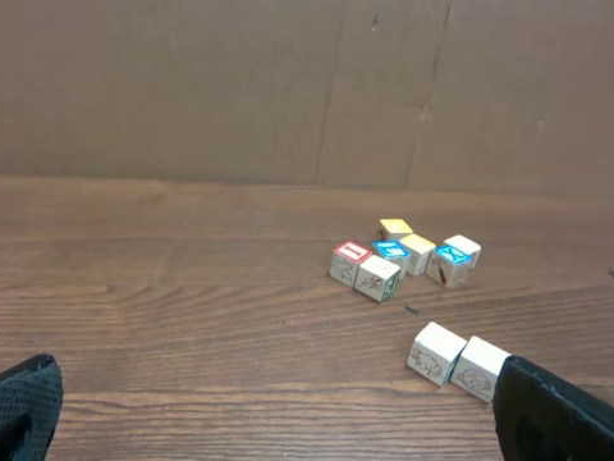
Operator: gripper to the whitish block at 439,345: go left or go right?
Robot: Right
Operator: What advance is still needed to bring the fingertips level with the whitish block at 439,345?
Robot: Around 174 mm
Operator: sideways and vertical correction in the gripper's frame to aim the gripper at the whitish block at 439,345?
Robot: Right 128 mm, then down 143 mm
